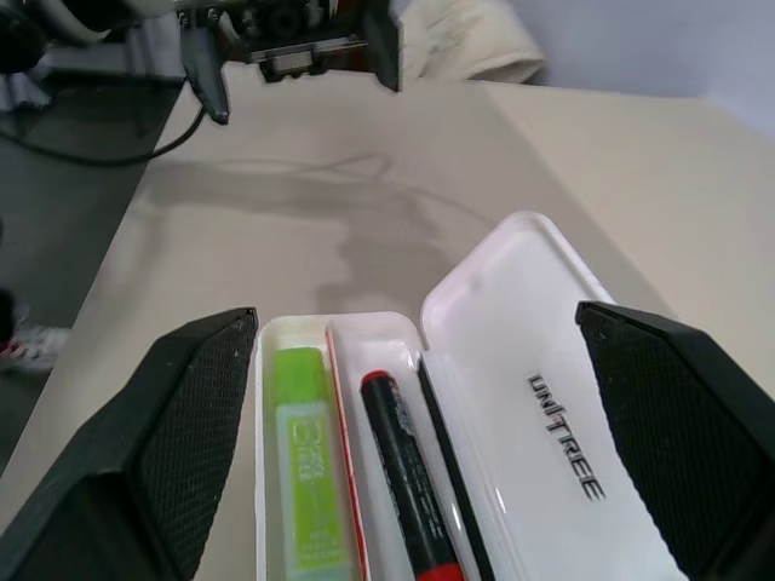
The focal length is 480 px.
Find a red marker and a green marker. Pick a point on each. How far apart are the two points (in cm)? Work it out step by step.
Red marker: pixel (426, 539), depth ≈ 18.7 cm
Green marker: pixel (313, 484), depth ≈ 19.5 cm
Difference across the image ≈ 5.0 cm
Depth difference = 19.5 - 18.7 = 0.8 cm
Total distance = sqrt(difference across the image^2 + depth difference^2) = sqrt(5.0^2 + 0.8^2) = 5.1 cm
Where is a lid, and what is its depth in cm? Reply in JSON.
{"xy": [499, 390], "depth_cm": 21.7}
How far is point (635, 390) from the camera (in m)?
0.081
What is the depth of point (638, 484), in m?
0.079
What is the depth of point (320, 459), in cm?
20.4
